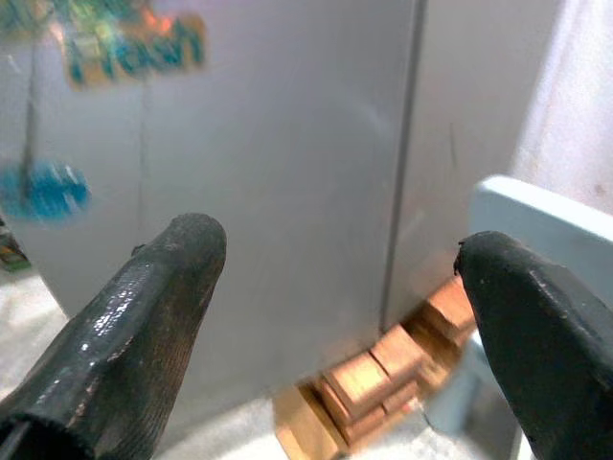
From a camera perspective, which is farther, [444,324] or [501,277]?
[444,324]

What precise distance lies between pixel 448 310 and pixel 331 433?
37.3 centimetres

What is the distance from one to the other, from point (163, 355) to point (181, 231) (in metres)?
0.029

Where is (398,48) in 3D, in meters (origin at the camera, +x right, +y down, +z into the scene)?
(0.117, -0.226, 0.476)

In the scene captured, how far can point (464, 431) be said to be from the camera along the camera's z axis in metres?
0.874

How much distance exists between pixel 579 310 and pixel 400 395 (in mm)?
904

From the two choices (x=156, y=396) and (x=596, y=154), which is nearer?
(x=156, y=396)

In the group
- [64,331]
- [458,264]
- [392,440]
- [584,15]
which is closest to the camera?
[64,331]

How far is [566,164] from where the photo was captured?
0.740m

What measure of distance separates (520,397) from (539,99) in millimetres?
823

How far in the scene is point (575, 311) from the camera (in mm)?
64

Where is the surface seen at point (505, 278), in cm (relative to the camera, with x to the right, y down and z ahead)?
(4.2, 1.0, 8.0)

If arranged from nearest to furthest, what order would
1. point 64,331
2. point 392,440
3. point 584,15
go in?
point 64,331 < point 584,15 < point 392,440

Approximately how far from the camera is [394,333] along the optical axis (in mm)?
873

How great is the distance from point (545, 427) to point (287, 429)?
0.897 meters

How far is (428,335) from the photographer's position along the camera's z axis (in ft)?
3.132

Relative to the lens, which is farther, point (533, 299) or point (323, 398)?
point (323, 398)

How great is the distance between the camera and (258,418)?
3.015 ft

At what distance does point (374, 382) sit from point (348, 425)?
3.98 inches

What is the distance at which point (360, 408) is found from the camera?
78.1 centimetres

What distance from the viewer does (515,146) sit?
79.8 cm

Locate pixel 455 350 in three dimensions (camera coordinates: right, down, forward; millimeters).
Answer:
(356, 288, 907)

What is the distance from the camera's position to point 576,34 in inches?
25.12
